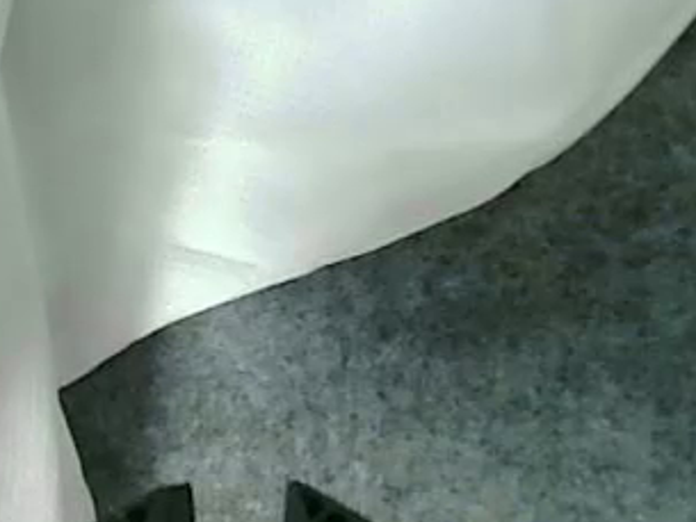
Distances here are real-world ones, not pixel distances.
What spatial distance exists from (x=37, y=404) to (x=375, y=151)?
0.193 feet

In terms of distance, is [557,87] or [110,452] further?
[110,452]

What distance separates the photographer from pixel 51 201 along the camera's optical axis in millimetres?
150

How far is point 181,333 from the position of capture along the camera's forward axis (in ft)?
0.529

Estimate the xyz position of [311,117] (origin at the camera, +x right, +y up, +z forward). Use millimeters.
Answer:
(-5, 20, 148)

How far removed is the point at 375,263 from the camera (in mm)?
156

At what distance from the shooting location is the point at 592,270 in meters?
0.152

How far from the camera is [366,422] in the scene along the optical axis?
6.26 inches

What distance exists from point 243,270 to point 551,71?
5.2 centimetres

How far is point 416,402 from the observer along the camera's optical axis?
0.157 m

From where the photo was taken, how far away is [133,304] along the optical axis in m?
0.156

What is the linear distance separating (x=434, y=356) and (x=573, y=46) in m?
0.048

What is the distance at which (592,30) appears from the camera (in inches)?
5.47

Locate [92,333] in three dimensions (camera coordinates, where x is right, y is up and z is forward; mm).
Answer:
(-40, -11, 157)

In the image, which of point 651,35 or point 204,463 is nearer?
point 651,35

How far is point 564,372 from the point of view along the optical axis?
6.07 inches

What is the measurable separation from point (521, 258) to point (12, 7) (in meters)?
0.080

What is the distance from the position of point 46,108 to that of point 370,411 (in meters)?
0.066

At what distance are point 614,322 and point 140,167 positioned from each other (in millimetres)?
72

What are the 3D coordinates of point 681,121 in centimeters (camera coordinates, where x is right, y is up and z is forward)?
(4.6, 1.9, 14.9)
